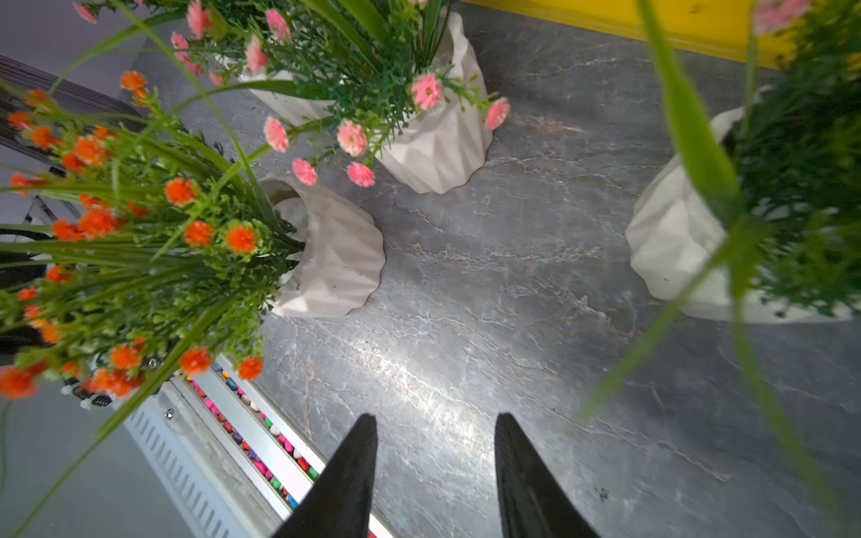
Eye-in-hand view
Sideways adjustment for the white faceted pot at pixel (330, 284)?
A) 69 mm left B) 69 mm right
A
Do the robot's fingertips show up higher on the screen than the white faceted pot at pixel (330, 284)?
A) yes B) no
B
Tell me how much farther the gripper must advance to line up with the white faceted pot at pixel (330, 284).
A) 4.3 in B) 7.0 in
A
